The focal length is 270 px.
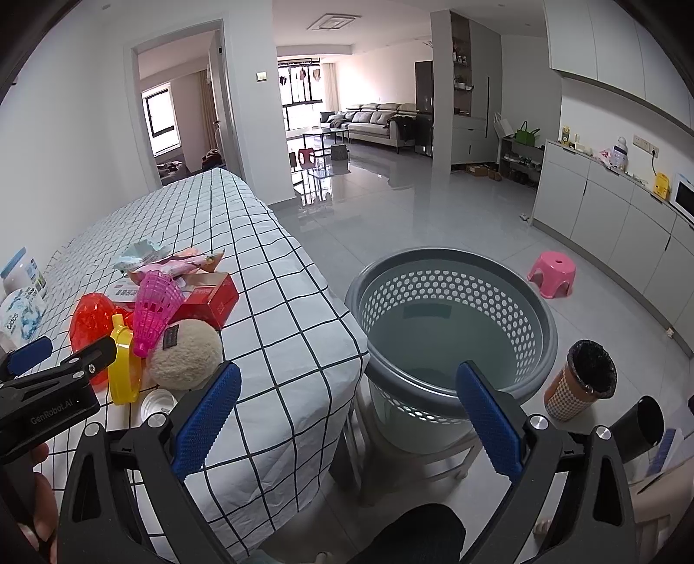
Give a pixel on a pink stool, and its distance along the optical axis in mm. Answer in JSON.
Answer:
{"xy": [553, 273], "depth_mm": 1206}

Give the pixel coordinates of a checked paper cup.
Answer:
(581,382)

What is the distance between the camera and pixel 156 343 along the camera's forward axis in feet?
0.607

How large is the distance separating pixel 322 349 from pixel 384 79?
578.3 centimetres

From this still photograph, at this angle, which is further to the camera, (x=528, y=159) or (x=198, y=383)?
(x=528, y=159)

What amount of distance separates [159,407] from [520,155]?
431.3 cm

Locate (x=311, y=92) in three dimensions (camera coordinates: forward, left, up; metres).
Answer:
(5.221, 0.927, 5.112)

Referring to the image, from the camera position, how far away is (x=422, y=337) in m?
0.462

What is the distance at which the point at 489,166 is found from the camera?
10.501 ft

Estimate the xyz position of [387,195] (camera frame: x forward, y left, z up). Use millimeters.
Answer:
(2505, -392, 1003)

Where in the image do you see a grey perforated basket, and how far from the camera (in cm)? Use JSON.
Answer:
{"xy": [538, 313], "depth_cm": 28.2}

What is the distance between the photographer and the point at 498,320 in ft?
1.220

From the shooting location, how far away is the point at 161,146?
4.065 meters

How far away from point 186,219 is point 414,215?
75.83 inches

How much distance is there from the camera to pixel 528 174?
9.119 feet

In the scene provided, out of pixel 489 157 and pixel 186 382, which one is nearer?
pixel 186 382

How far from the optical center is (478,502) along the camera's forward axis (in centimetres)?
61.2

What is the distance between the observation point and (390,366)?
0.230 meters

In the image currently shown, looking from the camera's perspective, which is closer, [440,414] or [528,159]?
[440,414]

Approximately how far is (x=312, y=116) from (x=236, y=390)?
284.65 inches
